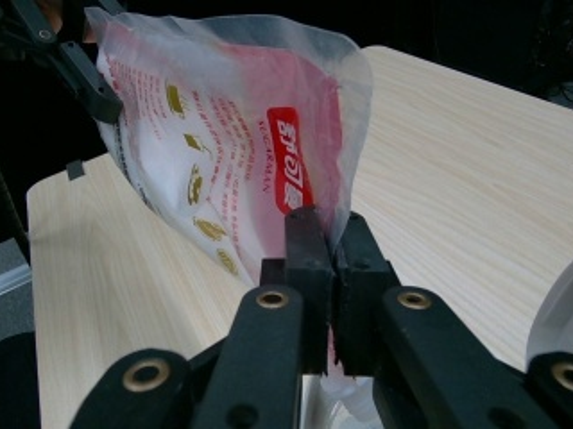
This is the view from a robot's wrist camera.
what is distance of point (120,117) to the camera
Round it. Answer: Approx. 21 cm.
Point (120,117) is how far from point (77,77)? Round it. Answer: Approx. 3 cm.
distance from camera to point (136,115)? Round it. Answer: Approx. 20 cm.
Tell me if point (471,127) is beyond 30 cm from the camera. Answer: Yes.
